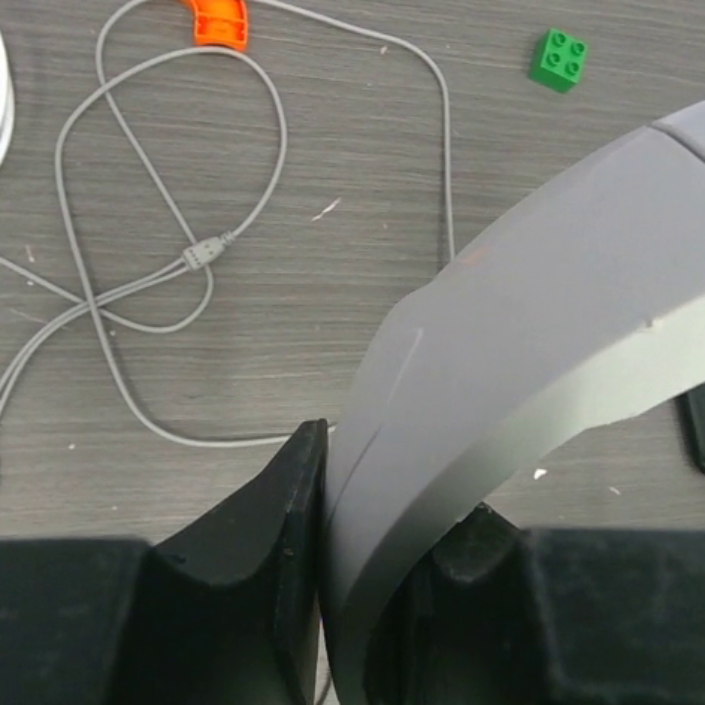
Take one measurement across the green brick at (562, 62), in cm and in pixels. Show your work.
Actual span ≈ 3.7 cm
Edges: (536, 50), (581, 71)
Span in pixels = sqrt((581 - 536)^2 + (71 - 50)^2) = 50 px
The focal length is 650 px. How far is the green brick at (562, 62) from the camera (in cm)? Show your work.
Distance from the camera = focal length * actual span / span in pixels = 650 * 3.7 / 50 = 48.1 cm
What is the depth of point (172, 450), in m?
0.406
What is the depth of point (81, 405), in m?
0.394
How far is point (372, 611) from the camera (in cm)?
8.8
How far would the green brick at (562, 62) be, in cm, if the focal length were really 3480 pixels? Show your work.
Distance from the camera = focal length * actual span / span in pixels = 3480 * 3.7 / 50 = 257.5 cm
